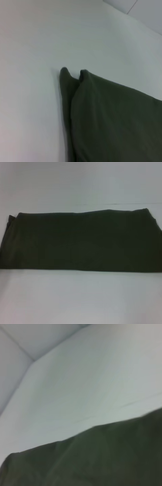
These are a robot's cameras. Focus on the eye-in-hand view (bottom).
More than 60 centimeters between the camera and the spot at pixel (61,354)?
yes
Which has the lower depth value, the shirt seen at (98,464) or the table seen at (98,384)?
shirt
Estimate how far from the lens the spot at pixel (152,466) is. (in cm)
32.8
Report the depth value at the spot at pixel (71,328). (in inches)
40.7
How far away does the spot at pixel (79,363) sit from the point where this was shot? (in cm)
79.2
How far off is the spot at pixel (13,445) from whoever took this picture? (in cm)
72.6
